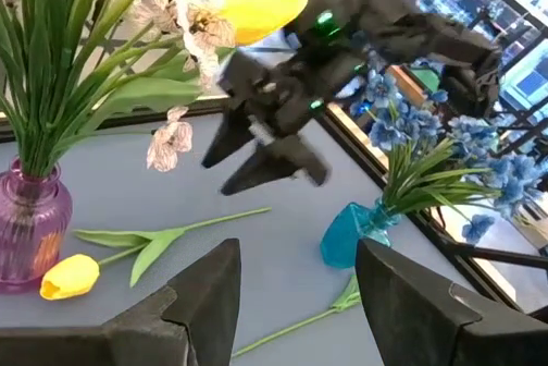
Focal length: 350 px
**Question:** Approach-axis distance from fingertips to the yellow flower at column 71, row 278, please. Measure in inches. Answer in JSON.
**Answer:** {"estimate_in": 6.1}

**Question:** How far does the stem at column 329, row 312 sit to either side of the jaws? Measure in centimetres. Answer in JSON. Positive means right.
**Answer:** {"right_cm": 7.6}

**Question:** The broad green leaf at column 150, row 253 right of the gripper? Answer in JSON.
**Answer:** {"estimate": false}

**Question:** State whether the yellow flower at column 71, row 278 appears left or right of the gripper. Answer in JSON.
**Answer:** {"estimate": "left"}

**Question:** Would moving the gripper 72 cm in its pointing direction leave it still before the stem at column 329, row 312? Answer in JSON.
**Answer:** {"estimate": false}

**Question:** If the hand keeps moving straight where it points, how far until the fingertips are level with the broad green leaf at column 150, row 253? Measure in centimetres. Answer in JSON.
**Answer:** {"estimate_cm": 23.4}

